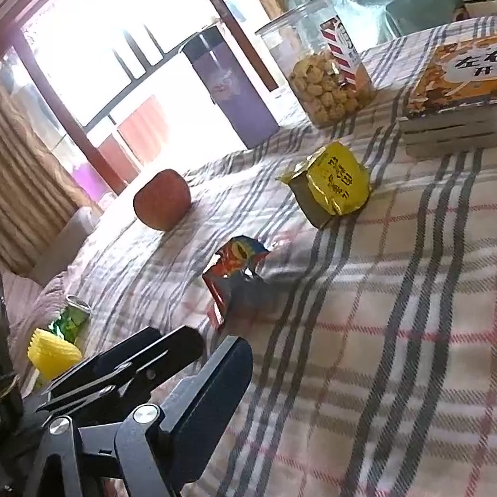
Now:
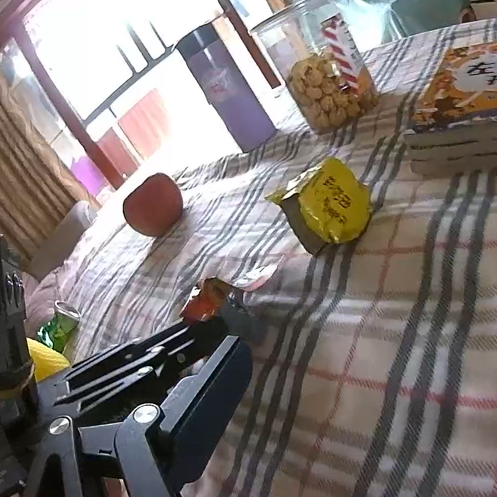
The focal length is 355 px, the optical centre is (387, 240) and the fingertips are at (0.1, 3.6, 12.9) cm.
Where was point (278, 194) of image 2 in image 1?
[287, 175]
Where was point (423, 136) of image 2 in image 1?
[415, 122]
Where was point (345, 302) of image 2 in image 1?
[349, 265]
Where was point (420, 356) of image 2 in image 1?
[415, 303]
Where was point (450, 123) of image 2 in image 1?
[439, 109]
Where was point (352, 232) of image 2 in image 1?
[354, 205]
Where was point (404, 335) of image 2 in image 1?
[402, 287]
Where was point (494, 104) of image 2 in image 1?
[479, 92]
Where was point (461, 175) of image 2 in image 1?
[450, 156]
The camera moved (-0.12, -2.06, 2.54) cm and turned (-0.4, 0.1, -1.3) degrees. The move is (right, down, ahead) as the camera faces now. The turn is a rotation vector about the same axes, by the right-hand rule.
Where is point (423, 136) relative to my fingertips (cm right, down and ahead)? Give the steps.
Match in image 1: (415, 122)
Lens distortion: too large to triangulate
Depth by eye ≈ 24.0 cm
Right of the camera ≈ 2.6 cm
Down from the camera ≈ -7.3 cm
Offset = (right, down, depth) - fingertips = (2.6, -7.3, 24.0) - (0.1, 3.6, 12.9) = (2.5, -10.9, 11.1) cm
Is that point where the fingertips would close? no
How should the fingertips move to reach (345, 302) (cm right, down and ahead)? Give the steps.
Match in image 1: (349, 265)
Lens distortion: small
Without the rotation = (349, 265) rotated by (0.4, -0.1, 1.3) degrees = (348, 262)
Disparity in y = 262 - 302 = -40 px
Pixels from centre = 262 - 240 = 22 px
Depth = (focal length × move down - pixels from centre × move ahead) / disparity = (355 × (-2.06) - 22 × 2.54) / (-40) = (-731.3 - 55.88) / (-40) = -787.18 / (-40) = 19.7 cm
Right of the camera = (x - centre x) × depth / focal length = (345 - 387) × 19.7 / 355 = -2.3 cm
Down from the camera = (y - centre y) × depth / focal length = (302 - 240) × 19.7 / 355 = 3.4 cm
Offset = (right, down, depth) - fingertips = (-2.3, 3.4, 19.7) - (0.1, 3.6, 12.9) = (-2.4, -0.2, 6.8) cm
Is that point where the fingertips would close? no
